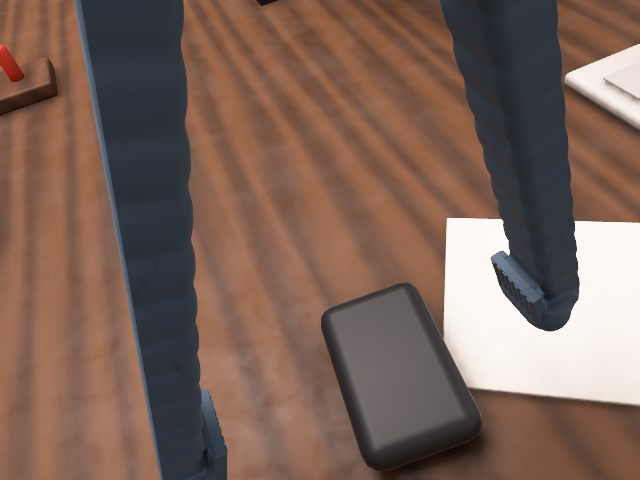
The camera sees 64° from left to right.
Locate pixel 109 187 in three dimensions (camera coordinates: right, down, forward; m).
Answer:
(-0.054, -0.014, 0.132)

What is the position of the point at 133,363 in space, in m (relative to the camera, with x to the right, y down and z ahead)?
(-0.168, 0.111, 0.459)

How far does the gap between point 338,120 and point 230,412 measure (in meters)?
0.390

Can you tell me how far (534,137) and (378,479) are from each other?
27.6 cm

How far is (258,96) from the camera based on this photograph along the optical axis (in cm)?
72.0

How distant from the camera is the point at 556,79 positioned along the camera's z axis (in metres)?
0.170

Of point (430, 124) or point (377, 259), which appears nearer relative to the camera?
point (377, 259)

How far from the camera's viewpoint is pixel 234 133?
2.197 feet

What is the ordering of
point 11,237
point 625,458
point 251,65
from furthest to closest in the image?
point 251,65, point 11,237, point 625,458

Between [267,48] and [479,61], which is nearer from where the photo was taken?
[479,61]

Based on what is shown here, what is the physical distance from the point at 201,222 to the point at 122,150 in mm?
450

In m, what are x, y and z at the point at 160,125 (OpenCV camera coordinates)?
(-0.039, -0.028, 0.124)

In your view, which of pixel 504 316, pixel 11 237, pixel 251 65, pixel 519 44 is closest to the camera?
pixel 519 44

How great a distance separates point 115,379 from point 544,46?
426mm

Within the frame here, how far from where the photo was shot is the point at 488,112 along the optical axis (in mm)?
187

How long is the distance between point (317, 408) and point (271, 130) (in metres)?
0.381

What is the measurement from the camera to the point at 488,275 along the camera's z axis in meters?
0.457

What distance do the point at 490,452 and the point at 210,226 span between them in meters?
0.353

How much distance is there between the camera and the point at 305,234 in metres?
0.531

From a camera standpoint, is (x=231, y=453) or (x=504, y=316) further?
(x=504, y=316)

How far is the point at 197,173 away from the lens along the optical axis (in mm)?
626

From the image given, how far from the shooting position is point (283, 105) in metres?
0.695

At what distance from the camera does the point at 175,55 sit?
0.116 metres
